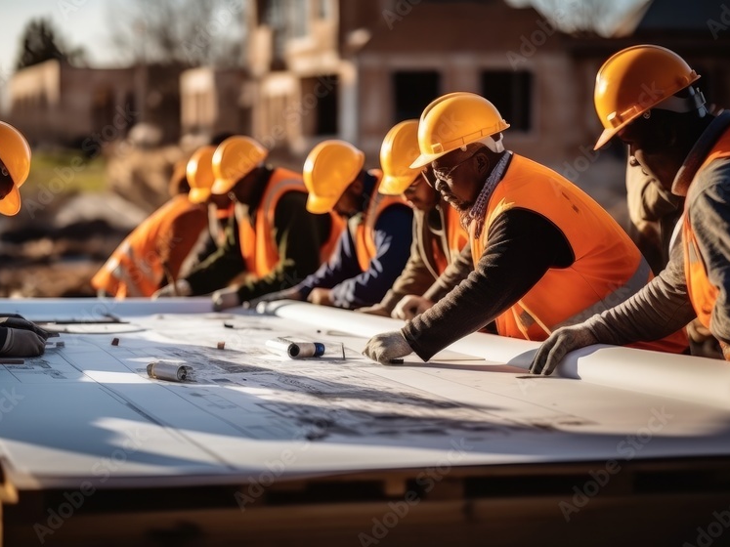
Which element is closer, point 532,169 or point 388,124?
point 532,169

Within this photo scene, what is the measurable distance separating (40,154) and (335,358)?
47842mm

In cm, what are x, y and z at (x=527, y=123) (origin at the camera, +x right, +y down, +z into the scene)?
(389, -360, 2947)

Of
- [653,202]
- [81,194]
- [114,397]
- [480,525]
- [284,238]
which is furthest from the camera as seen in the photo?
[81,194]

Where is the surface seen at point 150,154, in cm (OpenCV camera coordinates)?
(-637, -352, 3618)

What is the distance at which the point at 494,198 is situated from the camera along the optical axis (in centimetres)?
499

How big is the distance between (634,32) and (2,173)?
85.5ft

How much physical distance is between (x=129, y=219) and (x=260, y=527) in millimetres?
33217

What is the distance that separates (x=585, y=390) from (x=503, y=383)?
0.30 meters

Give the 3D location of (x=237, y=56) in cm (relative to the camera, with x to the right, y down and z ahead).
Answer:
(-512, -877, 4931)

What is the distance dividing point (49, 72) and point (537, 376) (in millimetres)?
50386

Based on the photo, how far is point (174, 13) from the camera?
49841 mm

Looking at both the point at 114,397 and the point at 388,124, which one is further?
the point at 388,124

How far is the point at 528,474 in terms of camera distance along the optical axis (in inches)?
117

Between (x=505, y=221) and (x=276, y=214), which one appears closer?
(x=505, y=221)

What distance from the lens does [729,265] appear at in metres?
3.60

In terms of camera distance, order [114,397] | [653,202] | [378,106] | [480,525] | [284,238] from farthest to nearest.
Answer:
[378,106]
[284,238]
[653,202]
[114,397]
[480,525]

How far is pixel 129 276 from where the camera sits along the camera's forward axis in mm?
10637

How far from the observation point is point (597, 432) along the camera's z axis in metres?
3.34

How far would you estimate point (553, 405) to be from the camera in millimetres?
3767

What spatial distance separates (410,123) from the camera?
7082mm

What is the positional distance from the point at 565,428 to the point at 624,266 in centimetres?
194

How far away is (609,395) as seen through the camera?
4.00 meters
